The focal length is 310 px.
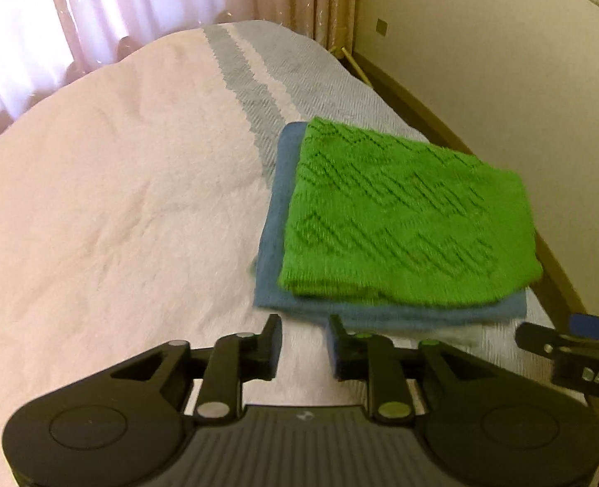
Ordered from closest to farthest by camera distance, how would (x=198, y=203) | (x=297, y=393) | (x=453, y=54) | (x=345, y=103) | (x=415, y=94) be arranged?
(x=297, y=393) → (x=198, y=203) → (x=345, y=103) → (x=453, y=54) → (x=415, y=94)

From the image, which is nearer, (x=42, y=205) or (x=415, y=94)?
(x=42, y=205)

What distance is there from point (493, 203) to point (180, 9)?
1.512m

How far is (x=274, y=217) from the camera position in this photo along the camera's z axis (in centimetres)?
32.4

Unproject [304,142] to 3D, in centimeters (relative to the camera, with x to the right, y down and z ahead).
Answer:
(0.5, -11.1, 33.1)

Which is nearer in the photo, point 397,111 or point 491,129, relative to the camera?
point 491,129

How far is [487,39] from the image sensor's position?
0.875 metres

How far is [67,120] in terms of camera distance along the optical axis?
1.994 feet

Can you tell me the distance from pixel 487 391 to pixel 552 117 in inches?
48.95

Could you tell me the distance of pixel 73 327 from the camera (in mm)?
358

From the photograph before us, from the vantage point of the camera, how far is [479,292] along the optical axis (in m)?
0.274

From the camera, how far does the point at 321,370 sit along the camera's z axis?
1.127 ft

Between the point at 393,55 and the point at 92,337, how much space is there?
5.901 ft

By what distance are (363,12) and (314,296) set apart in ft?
6.053

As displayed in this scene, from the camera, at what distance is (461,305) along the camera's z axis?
0.921 feet

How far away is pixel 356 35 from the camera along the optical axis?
1.616 m

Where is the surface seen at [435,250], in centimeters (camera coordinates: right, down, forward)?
(13.6, 0.7, 29.3)

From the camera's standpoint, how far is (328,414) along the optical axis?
2.41 inches

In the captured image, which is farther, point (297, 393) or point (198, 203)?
point (198, 203)

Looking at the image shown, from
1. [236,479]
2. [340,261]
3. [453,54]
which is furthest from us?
[453,54]

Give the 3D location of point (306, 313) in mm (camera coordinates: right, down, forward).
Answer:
(7, 70, 311)

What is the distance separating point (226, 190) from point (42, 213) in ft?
1.314

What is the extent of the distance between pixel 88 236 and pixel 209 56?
0.531 metres
